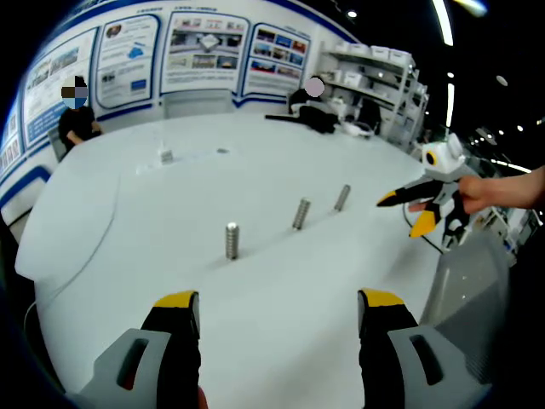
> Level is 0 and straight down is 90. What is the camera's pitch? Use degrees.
37
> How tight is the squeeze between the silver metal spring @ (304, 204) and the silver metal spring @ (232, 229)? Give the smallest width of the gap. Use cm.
10
